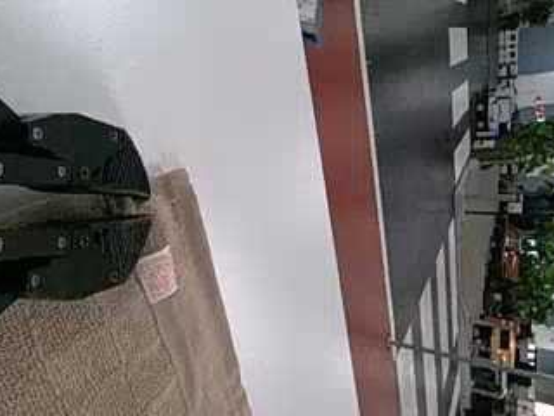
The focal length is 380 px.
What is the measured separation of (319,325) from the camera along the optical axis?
1.295 feet

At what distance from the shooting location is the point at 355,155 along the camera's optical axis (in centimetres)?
265.1

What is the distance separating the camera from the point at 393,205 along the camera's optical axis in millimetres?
3380

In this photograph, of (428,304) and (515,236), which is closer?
(428,304)

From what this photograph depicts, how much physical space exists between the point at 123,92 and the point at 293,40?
191mm

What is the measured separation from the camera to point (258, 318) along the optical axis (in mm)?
306

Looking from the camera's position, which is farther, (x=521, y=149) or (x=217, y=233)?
(x=521, y=149)

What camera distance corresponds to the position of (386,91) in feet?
10.39

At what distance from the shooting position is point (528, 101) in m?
10.97

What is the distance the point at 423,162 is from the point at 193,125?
4.42 m

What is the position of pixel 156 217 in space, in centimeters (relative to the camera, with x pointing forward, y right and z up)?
(20.8, -6.7, -0.5)

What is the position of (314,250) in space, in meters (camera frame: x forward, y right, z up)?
(0.381, 0.038, -0.043)

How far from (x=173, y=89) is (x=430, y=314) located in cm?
499.0

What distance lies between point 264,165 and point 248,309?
115 mm

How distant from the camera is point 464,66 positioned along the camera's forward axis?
21.696 feet

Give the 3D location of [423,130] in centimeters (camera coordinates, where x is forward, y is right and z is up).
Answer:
(426.0, 166.6, 87.8)

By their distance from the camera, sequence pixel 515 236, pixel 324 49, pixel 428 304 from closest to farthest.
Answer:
pixel 324 49 < pixel 428 304 < pixel 515 236

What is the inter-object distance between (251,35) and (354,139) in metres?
2.42

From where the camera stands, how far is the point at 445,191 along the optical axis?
5.39 m

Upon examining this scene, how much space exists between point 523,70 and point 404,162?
398.38 inches

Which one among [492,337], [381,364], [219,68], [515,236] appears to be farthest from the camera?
[515,236]

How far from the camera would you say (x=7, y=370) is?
155 millimetres

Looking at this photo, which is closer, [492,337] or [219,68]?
[219,68]
